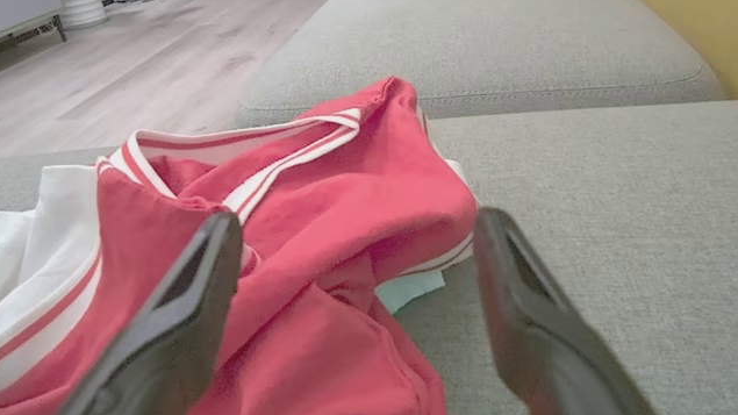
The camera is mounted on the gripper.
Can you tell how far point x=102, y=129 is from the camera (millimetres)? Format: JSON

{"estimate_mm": 1656}

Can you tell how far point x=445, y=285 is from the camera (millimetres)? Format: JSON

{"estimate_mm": 261}

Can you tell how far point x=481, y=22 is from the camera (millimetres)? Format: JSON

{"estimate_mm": 721}

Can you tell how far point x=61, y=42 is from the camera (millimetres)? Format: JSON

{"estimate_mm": 2895}

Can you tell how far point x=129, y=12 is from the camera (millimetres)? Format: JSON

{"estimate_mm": 3414}

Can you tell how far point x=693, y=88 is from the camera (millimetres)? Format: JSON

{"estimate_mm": 587}

